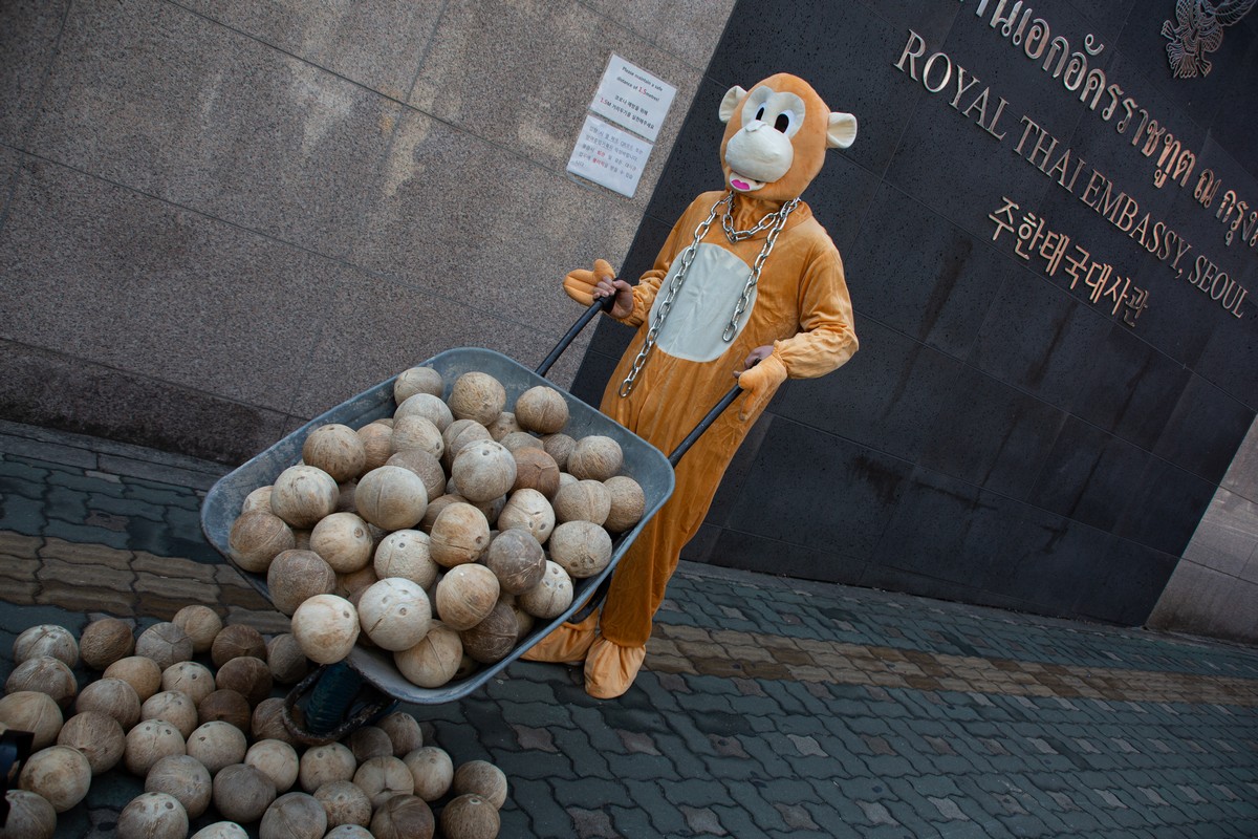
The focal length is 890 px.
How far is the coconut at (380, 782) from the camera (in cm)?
254.9
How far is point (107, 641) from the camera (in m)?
2.688
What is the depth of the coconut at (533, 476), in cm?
268.4
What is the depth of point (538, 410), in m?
2.932
